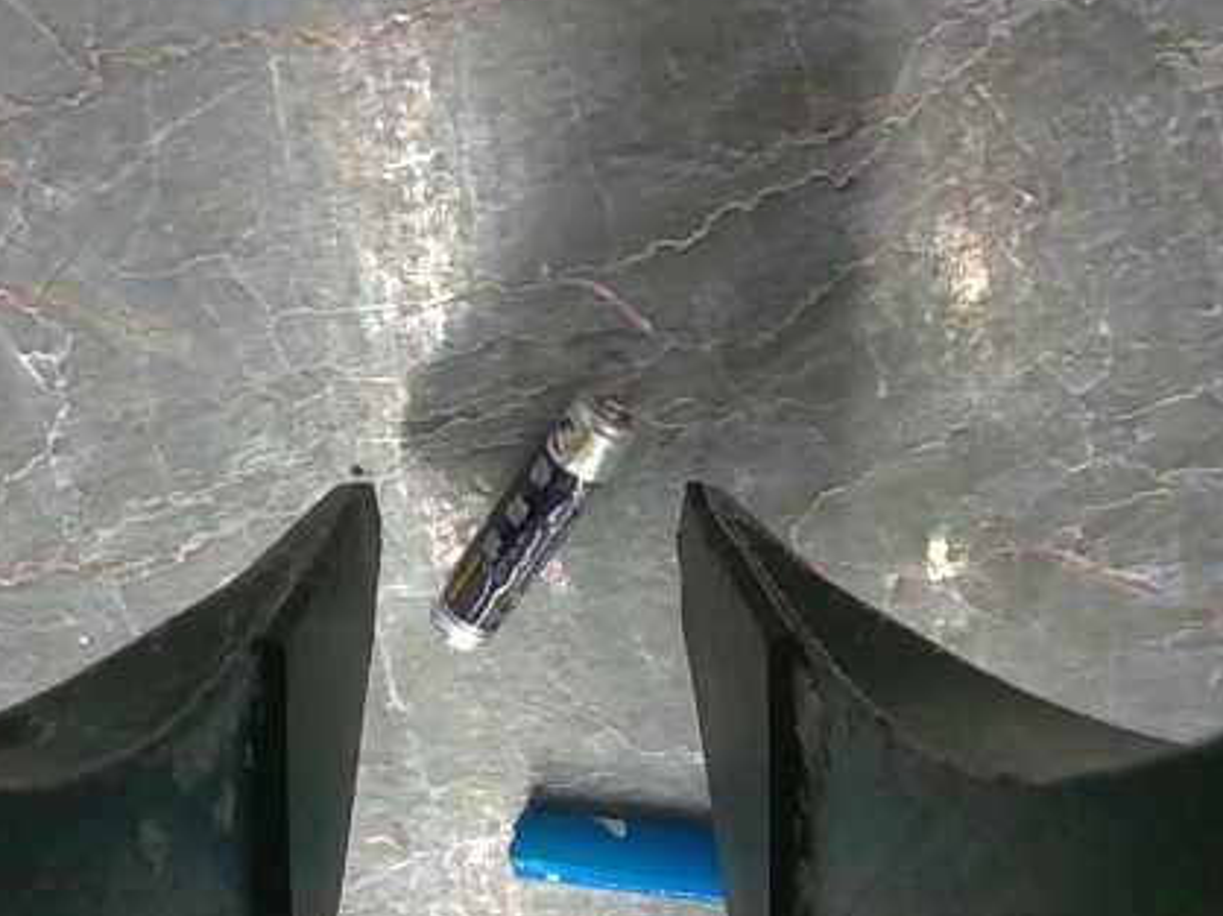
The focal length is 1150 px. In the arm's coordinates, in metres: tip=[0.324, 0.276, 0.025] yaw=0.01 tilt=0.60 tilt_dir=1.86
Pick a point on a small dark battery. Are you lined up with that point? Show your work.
Small dark battery: at (531, 478)
Where the gripper would land, going straight down: (529, 505)
Error right in the image ≈ 0.000 m
Error up in the image ≈ 0.003 m
Image right, in the arm's axes = (cos(yaw), sin(yaw)) = (cos(0.01), sin(0.01)) = (1.000, 0.010)
Image up, in the arm's axes = (-sin(yaw), cos(yaw)) = (-0.010, 1.000)
Move = error right × image right + error up × image up = 0.000 × (1.000, 0.010) + 0.003 × (-0.010, 1.000) = (0.000, 0.003) m
Target = tip + move = (0.324, 0.276) + (0.000, 0.003) = (0.324, 0.279) m
Distance to move = √(0.000² + 0.003²) = 0.003 m
Lined up (within 0.02 m)? 0.003 < 0.02, so yes
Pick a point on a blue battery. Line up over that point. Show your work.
Blue battery: at (621, 853)
Where the gripper would land, going straight down: (529, 505)
Error right in the image ≈ 0.013 m
Error up in the image ≈ -0.058 m
Image right, in the arm's axes = (cos(yaw), sin(yaw)) = (cos(0.01), sin(0.01)) = (1.000, 0.010)
Image up, in the arm's axes = (-sin(yaw), cos(yaw)) = (-0.010, 1.000)
Move = error right × image right + error up × image up = 0.013 × (1.000, 0.010) + (-0.058) × (-0.010, 1.000) = (0.014, -0.058) m
Target = tip + move = (0.324, 0.276) + (0.014, -0.058) = (0.338, 0.218) m
Distance to move = √(0.014² + (-0.058)²) = 0.060 m
Lined up before moving (within 0.02 m)? 0.060 ≥ 0.02, so no
